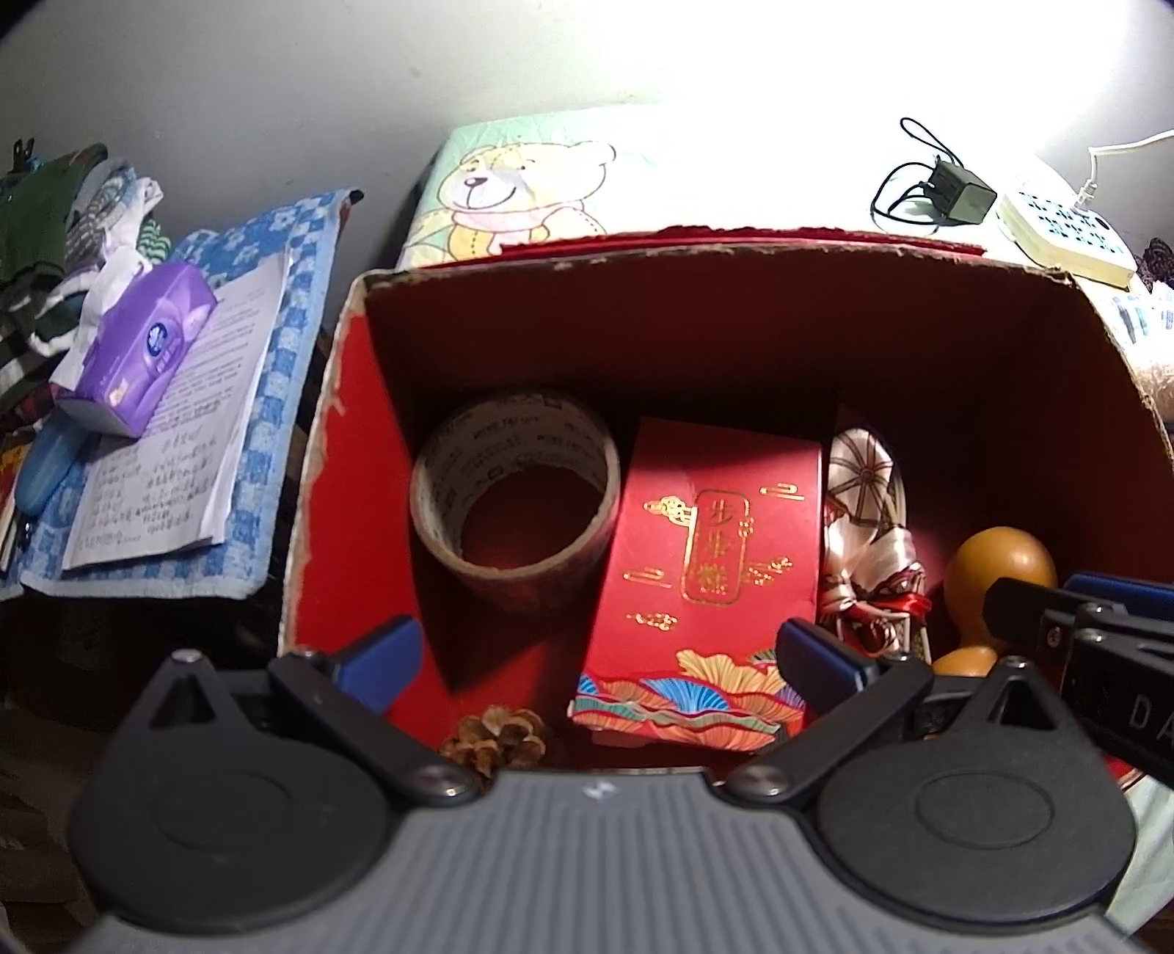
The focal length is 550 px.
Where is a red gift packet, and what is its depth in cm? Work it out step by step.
Position in the image: (712, 558)
Opposite edges: (606, 573), (815, 601)
Apparent size = √((815 - 606)² + (601 - 573)²) = 211 px
Physical size ≈ 7.8 cm
Distance from the camera = focal length · physical size / apparent size = 550 · 7.8 / 211 = 20.3 cm
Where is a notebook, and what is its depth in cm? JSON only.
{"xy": [177, 426], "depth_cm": 32.3}
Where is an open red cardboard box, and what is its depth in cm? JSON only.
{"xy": [720, 254], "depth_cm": 16.2}
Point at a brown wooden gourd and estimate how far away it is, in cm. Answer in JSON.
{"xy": [988, 558], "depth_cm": 18.8}
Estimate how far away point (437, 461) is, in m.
0.216
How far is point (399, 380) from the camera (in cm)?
19.1
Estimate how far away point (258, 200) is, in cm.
50.0
